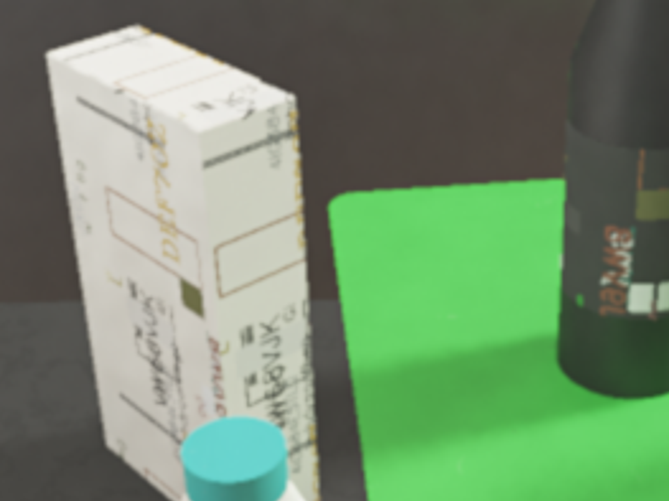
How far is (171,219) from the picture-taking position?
1.425ft

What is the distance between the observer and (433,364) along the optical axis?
1.919ft

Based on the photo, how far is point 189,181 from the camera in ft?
1.366

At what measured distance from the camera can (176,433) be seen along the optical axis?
489 mm

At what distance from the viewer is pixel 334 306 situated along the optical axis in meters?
0.631

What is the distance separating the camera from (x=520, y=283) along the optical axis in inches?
25.25

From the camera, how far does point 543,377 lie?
1.881 ft

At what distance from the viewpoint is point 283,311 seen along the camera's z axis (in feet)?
1.486

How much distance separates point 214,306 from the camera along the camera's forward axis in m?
0.432
